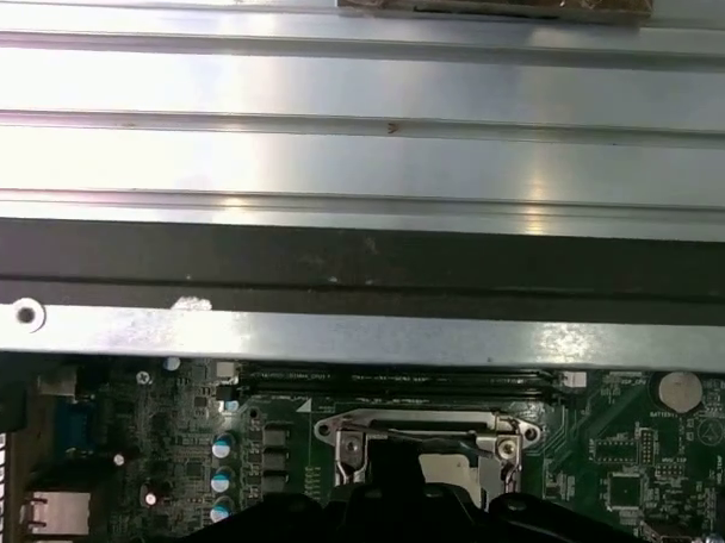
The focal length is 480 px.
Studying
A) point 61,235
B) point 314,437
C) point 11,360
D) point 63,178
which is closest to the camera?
point 61,235

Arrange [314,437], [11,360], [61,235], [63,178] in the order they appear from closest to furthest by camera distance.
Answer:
[61,235] < [11,360] < [314,437] < [63,178]

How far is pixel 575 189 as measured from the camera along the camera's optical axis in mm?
246

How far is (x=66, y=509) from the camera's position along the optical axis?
7.12 inches

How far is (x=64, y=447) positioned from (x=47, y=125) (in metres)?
0.158

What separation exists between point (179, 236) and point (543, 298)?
2.01 inches

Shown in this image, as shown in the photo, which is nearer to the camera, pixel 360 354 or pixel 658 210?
pixel 360 354

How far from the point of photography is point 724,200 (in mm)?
246

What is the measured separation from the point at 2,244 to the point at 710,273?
0.323 feet

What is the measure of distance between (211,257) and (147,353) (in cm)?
1.6

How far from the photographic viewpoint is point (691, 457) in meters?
0.215

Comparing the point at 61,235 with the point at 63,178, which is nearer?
the point at 61,235

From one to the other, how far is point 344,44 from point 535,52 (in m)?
0.099

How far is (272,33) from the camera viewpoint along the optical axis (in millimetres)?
241

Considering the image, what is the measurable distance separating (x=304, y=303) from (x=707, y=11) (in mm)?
294

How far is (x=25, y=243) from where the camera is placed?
64mm

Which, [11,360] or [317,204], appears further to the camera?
[317,204]

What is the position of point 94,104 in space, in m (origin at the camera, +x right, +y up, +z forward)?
(-0.136, 0.085, 0.239)

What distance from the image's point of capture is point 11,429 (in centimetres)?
17.5

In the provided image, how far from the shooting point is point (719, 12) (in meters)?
0.245

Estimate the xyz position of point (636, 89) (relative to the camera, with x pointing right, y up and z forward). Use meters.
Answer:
(0.141, 0.094, 0.243)

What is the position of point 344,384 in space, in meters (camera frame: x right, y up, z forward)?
(-0.008, -0.051, 0.212)

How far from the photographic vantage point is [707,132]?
244mm
